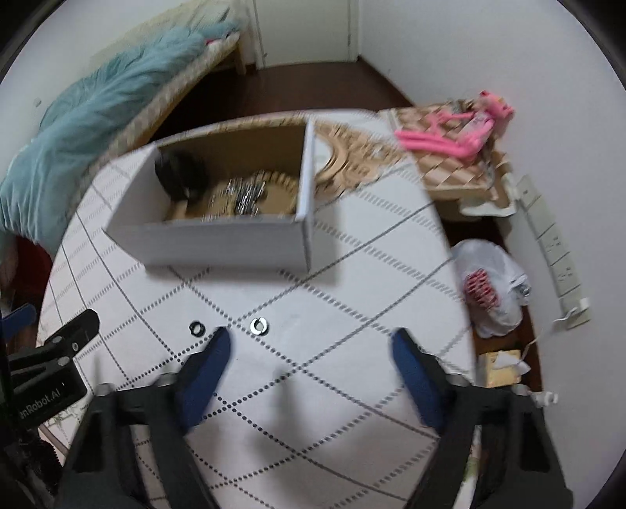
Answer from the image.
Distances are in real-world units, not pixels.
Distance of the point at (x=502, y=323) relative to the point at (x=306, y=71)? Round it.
82 inches.
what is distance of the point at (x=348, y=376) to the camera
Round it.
6 inches.
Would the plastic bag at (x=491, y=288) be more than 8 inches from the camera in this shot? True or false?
True.
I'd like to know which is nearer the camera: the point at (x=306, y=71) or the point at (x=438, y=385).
The point at (x=438, y=385).
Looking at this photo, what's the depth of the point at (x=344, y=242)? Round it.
8 inches.
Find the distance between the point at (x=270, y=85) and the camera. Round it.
55 inches.
